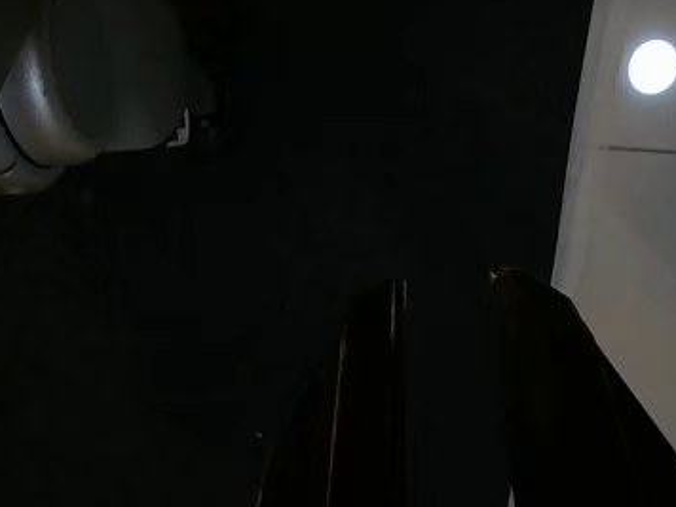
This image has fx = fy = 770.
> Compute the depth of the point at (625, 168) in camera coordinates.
637 mm
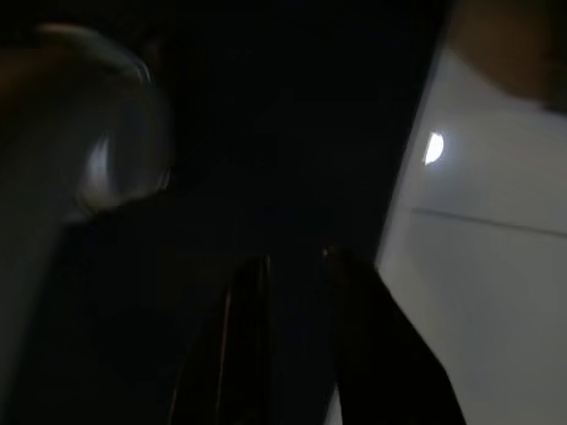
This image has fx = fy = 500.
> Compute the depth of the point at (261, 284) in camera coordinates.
87 mm
